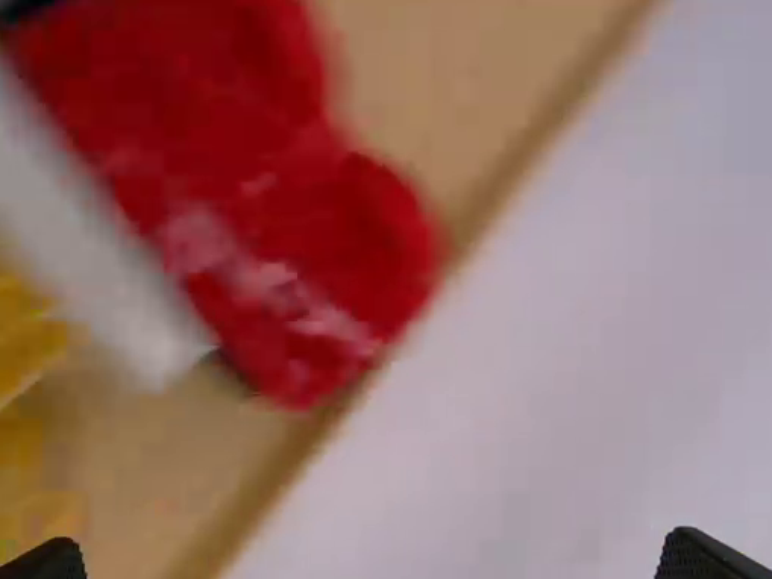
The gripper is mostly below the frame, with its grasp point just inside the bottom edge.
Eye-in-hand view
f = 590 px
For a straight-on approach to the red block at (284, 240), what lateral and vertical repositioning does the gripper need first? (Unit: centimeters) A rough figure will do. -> left: 2 and up: 4
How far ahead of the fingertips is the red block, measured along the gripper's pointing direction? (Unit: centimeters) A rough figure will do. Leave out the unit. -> 6
